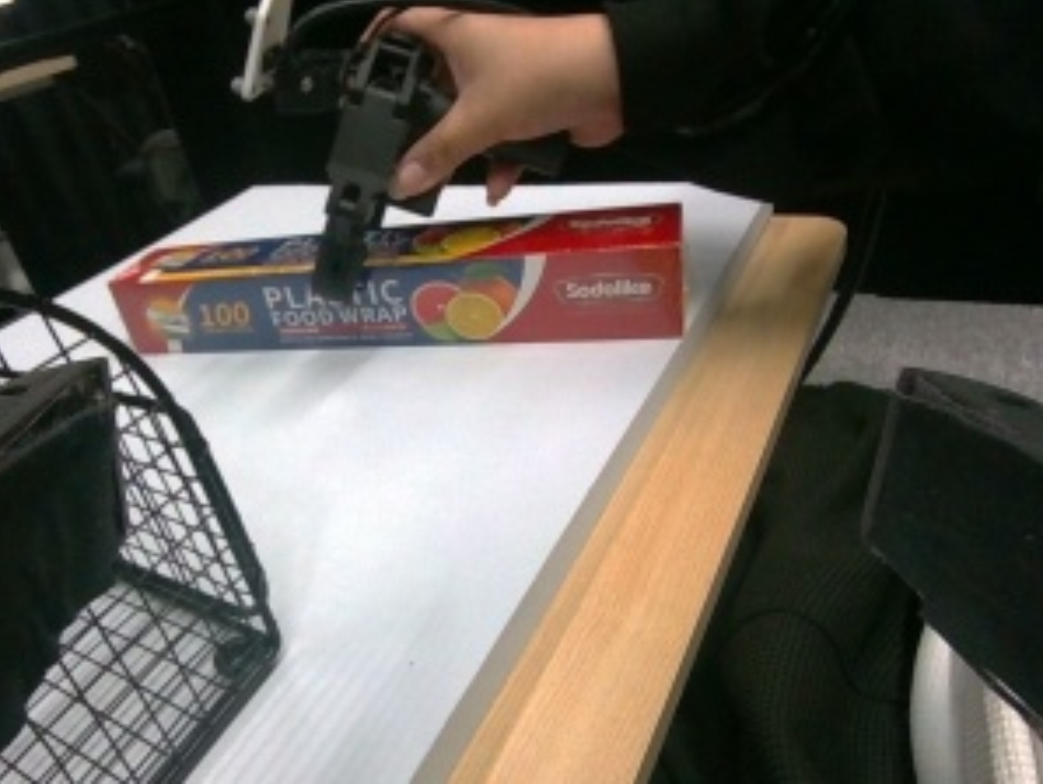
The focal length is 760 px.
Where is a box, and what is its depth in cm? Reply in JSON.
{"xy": [565, 274], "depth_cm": 38.1}
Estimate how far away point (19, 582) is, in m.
0.070
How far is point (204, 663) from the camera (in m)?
0.257
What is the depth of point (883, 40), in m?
0.314
